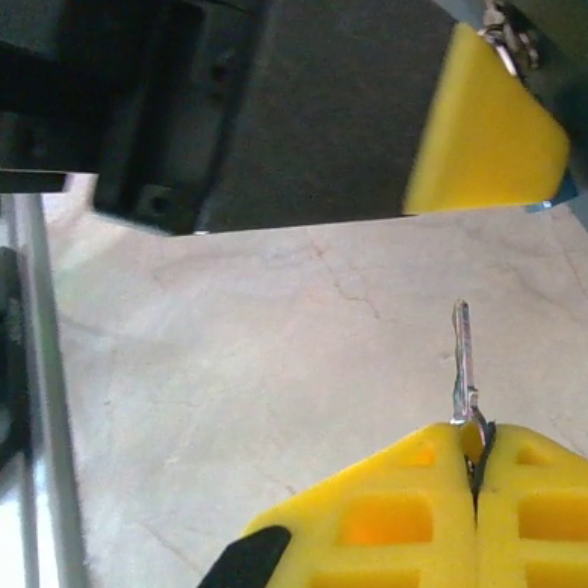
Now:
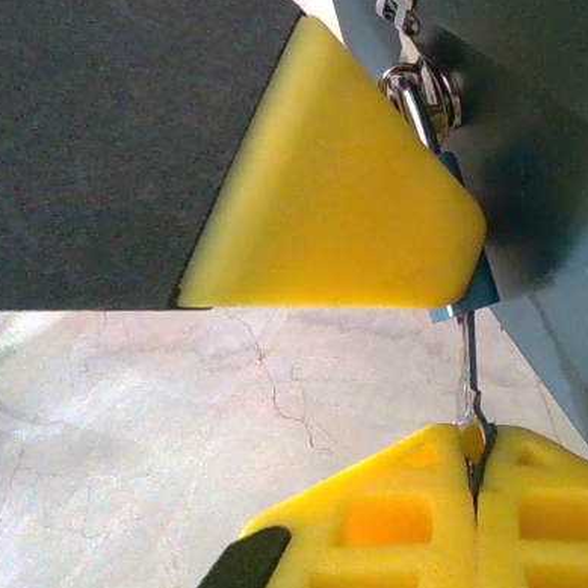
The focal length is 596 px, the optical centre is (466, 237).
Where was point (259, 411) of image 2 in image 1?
[326, 296]
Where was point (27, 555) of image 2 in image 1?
[144, 423]
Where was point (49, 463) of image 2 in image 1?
[142, 355]
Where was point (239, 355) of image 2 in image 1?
[299, 254]
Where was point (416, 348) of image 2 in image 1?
[459, 234]
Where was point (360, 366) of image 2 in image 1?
[411, 252]
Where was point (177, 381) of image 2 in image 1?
[246, 280]
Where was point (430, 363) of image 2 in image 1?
[472, 245]
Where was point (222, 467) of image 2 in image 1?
[302, 342]
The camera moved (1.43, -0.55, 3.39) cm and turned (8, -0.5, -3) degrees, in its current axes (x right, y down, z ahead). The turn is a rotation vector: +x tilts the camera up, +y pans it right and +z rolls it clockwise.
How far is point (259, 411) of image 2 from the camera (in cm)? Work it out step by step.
In image 1: (326, 296)
Lens distortion: small
Without the rotation = (326, 296) rotated by (-8, 0.5, 3) degrees = (323, 374)
Shift in x = 323 - 259 = 64 px
Pixels from centre = 323 - 466 = -143 px
Depth = (focal length * move right - pixels from centre * move ahead) / shift = (596 * 1.43 - (-143) * 3.39) / 64 = (852.28 - (-484.77)) / 64 = 1337.05 / 64 = 20.9 cm
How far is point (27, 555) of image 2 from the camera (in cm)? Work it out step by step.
In image 1: (144, 423)
Lens distortion: small
Without the rotation = (144, 423) rotated by (-8, 0.5, 3) degrees = (122, 500)
Shift in x = 122 - 27 = 95 px
Pixels from centre = 122 - 466 = -344 px
Depth = (focal length * move right - pixels from centre * move ahead) / shift = (596 * 1.43 - (-344) * 3.39) / 95 = (852.28 - (-1166.16)) / 95 = 2018.44 / 95 = 21.2 cm
